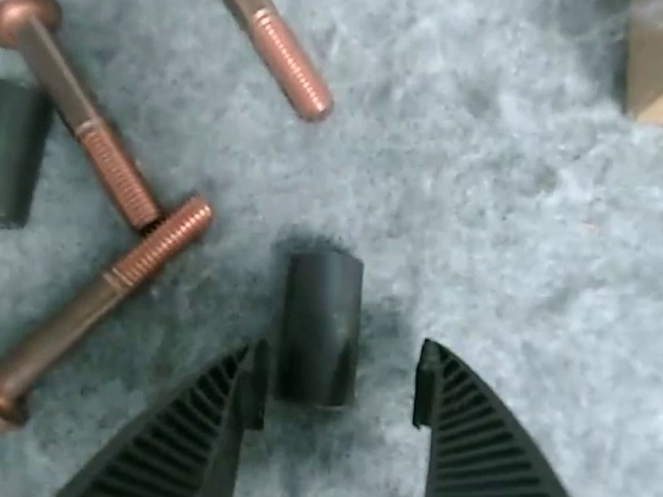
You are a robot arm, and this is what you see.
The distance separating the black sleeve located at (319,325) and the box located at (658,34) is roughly 10.3 centimeters.
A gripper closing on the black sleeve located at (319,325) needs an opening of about 1.9 centimeters.
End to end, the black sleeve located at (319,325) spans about 4.0 centimeters.
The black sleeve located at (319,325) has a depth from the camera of 12.1 centimeters.
